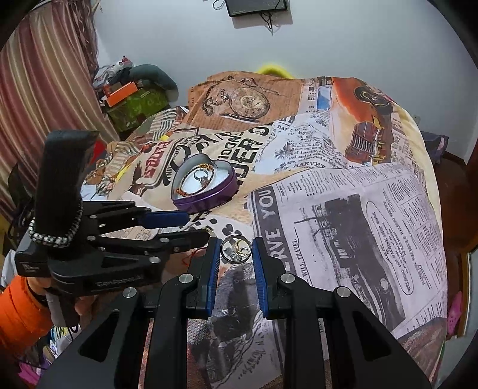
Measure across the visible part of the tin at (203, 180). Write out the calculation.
Real size ~ 10.1 cm
Edge pixels: (170, 196), (233, 168)
Size in the image = sqrt((233 - 170)**2 + (196 - 168)**2) = 69 px
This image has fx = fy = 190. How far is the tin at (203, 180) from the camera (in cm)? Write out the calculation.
Depth = focal length * real size / size in the image = 190 * 10.1 / 69 = 27.8 cm
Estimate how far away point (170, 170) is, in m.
0.347
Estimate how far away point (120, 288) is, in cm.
9.0
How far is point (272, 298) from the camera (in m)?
0.070
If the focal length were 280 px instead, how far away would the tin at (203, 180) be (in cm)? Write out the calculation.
Depth = focal length * real size / size in the image = 280 * 10.1 / 69 = 41.0 cm
